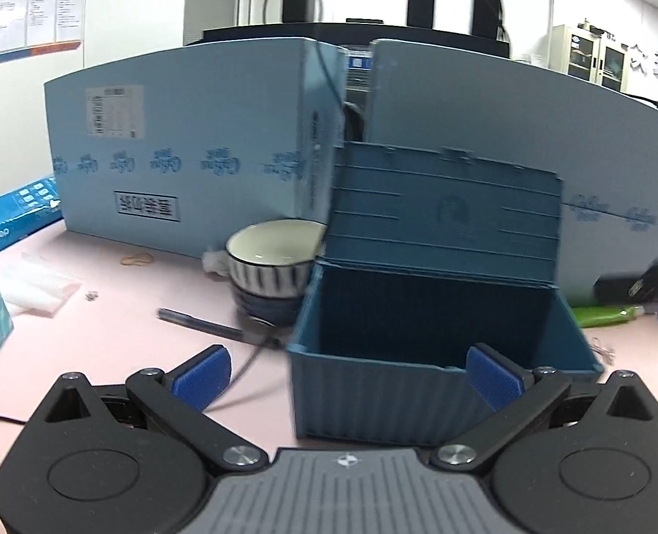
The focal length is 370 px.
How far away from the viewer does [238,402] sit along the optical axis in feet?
0.947

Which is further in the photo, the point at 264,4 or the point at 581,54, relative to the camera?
the point at 264,4

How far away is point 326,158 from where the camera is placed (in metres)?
0.427

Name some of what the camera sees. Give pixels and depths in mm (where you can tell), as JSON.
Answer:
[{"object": "pen", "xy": [199, 322], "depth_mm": 365}, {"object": "box", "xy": [440, 327], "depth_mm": 309}, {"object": "rubber band", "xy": [137, 259]}, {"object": "thin wire ring", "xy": [604, 352]}]

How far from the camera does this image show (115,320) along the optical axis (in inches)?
14.49

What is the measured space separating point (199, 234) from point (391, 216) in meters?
0.283

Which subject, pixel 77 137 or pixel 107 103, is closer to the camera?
pixel 107 103

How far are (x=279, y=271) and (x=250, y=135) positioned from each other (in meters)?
0.162

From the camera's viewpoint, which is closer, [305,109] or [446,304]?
[446,304]

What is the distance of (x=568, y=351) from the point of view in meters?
0.243

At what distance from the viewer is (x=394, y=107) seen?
1.091 feet

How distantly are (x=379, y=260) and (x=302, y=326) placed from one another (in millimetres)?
93

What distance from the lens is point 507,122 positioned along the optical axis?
12.42 inches

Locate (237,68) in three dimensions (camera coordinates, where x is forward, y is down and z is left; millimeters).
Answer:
(341, -212, 101)

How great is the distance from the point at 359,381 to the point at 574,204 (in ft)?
1.034

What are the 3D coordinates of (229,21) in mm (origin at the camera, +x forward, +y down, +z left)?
(3269, -2714, 1140)

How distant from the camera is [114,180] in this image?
18.47 inches

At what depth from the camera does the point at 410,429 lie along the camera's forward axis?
241mm
